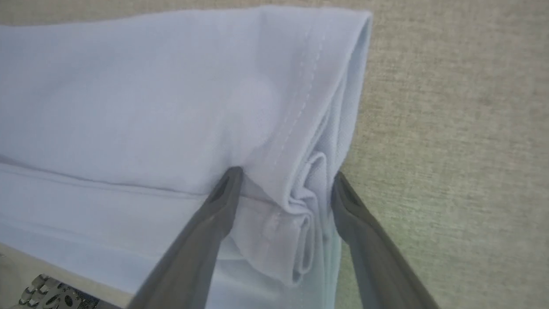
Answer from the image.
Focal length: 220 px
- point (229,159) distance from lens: 9.9 cm
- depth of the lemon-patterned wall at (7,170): no lemon-patterned wall in this image
